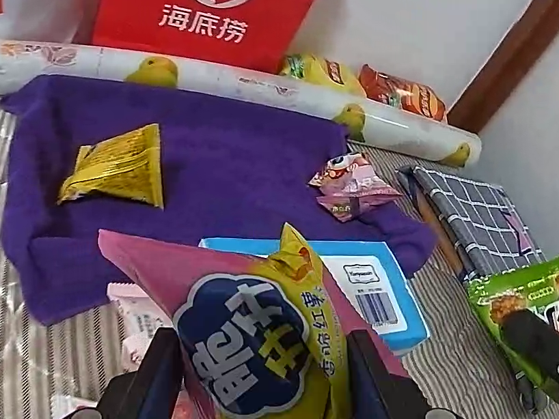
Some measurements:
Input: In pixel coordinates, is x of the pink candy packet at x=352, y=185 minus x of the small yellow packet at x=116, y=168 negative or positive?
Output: Positive.
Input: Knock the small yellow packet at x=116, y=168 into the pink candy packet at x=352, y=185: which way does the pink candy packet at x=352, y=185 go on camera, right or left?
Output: Right.
